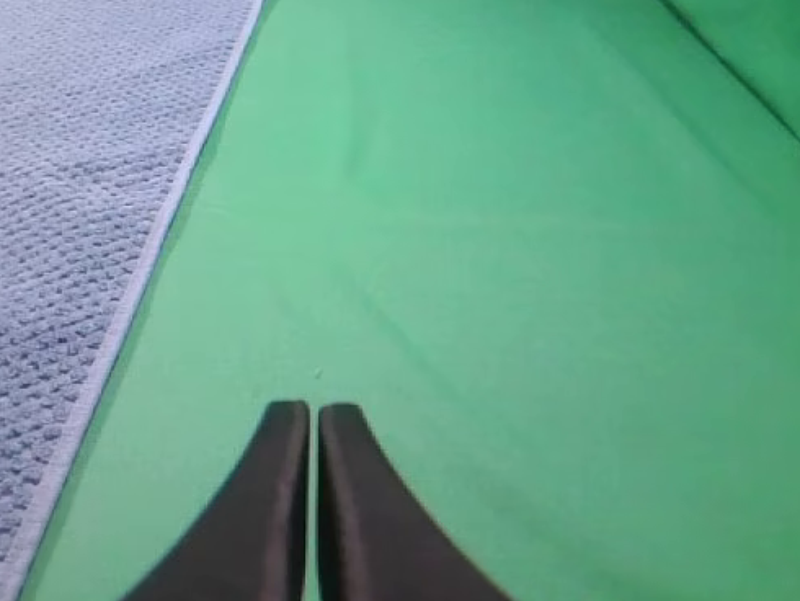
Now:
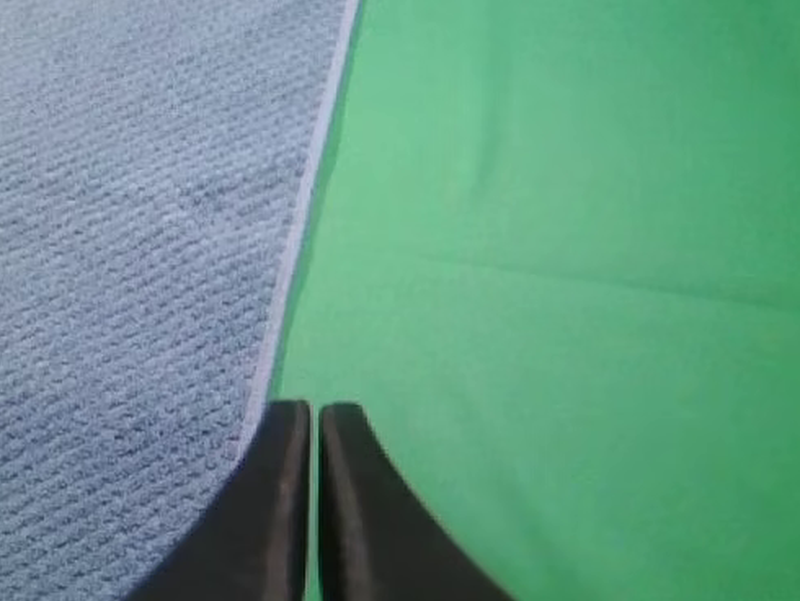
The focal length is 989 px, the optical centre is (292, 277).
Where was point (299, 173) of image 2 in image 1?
[178, 160]
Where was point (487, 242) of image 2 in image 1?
[359, 208]
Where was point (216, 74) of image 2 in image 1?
[103, 101]
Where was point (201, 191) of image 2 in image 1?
[79, 168]
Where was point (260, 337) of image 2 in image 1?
[130, 270]
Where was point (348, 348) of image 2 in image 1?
[226, 277]
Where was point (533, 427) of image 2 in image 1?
[416, 328]
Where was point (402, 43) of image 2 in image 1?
[272, 92]
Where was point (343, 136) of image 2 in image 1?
[219, 143]
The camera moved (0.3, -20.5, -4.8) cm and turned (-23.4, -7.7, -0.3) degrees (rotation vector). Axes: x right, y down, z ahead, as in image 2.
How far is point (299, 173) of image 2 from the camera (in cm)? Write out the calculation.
Same point in image 1: (178, 160)
Lens distortion: small
Corrected for the turn = (178, 160) rotated by (23.4, 7.7, 0.3) degrees = (308, -296)
Shift in y = -296 − 173 = -469 px
Pixels from centre = -296 − 277 = -573 px
Depth = (focal length × move down − pixels from centre × move ahead) ÷ shift = (989 × (-20.5) − (-573) × (-4.8)) ÷ (-469) = (-20274.5 − 2750.4) ÷ (-469) = -23024.9 ÷ (-469) = 49.1 cm
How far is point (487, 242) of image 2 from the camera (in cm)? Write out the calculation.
Same point in image 1: (359, 208)
Lens distortion: small
Corrected for the turn = (359, 208) rotated by (23.4, 7.7, 0.3) degrees = (515, -241)
Shift in y = -241 − 242 = -483 px
Pixels from centre = -241 − 277 = -518 px
Depth = (focal length × move down − pixels from centre × move ahead) ÷ shift = (989 × (-20.5) − (-518) × (-4.8)) ÷ (-483) = (-20274.5 − 2486.4) ÷ (-483) = -22760.9 ÷ (-483) = 47.1 cm
